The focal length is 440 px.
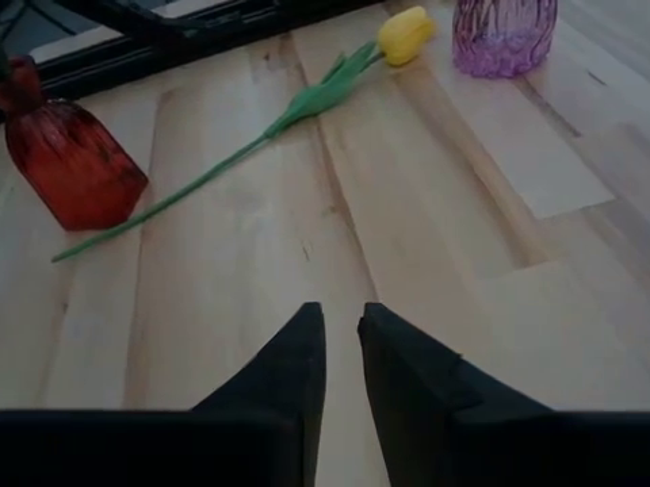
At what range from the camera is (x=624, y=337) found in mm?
190

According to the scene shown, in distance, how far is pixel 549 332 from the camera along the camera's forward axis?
7.79 inches

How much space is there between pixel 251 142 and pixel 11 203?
0.21 metres

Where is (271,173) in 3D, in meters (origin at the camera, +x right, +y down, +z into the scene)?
(-0.037, -0.048, 0.302)

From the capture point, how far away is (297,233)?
0.26m

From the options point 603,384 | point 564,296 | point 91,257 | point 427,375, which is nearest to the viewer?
point 427,375

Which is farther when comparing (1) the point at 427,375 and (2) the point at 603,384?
(2) the point at 603,384

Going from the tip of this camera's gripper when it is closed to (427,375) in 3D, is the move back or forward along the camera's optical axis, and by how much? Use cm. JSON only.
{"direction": "back", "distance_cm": 4.0}

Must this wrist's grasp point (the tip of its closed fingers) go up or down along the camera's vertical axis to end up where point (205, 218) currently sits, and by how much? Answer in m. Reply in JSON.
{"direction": "up", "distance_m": 0.036}

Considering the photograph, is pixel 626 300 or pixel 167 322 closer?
pixel 626 300

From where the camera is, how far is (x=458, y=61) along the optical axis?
0.34 m

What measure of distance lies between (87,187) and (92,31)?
0.32 m

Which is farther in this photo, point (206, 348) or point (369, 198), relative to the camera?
point (369, 198)

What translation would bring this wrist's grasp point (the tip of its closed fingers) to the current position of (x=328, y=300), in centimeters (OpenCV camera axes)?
(-0.4, 1.1, 12.0)

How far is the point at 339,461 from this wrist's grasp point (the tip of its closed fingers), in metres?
0.10

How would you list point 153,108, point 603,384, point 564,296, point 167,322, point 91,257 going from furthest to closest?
point 153,108, point 91,257, point 167,322, point 564,296, point 603,384

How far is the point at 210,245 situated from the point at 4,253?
16.5cm

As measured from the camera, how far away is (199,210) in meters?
0.29

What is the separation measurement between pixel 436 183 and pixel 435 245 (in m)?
0.05

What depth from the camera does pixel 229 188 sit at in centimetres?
30.1

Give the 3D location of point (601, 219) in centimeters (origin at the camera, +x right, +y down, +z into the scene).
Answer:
(14.0, -1.2, 22.9)

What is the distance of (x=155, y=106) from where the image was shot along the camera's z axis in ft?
1.30

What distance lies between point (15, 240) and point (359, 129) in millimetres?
266

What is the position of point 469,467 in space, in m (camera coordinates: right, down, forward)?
(0.017, 0.026, 0.052)

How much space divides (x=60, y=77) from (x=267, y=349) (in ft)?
1.63

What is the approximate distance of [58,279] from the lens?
10.99 inches

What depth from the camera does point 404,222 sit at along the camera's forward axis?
252 millimetres
